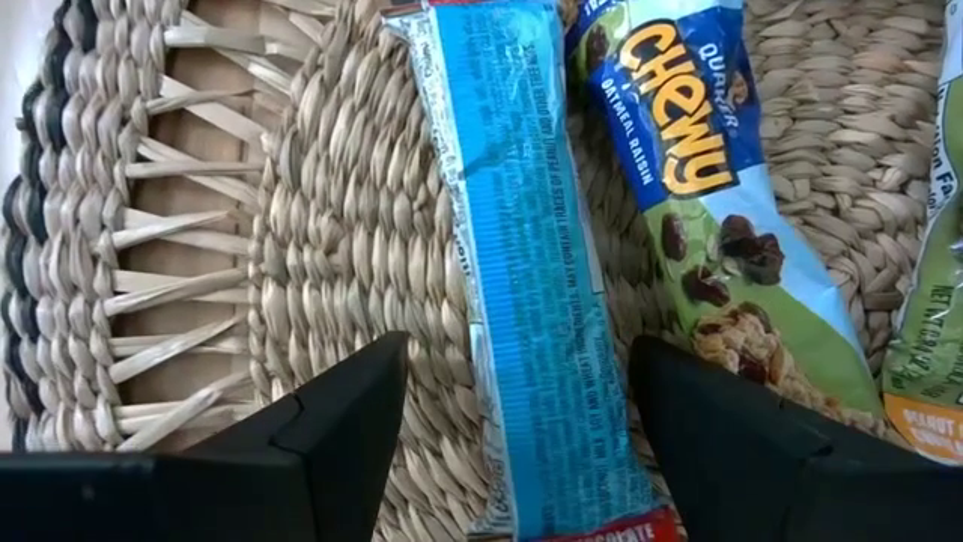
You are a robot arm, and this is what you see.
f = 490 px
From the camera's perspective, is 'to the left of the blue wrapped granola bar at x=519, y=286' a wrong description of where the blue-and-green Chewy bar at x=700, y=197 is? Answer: Yes
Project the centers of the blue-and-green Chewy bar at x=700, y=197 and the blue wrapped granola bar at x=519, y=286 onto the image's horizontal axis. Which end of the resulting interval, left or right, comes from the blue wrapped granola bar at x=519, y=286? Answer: Left
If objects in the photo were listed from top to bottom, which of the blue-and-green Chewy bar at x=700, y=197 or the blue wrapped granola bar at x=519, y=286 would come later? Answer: The blue wrapped granola bar
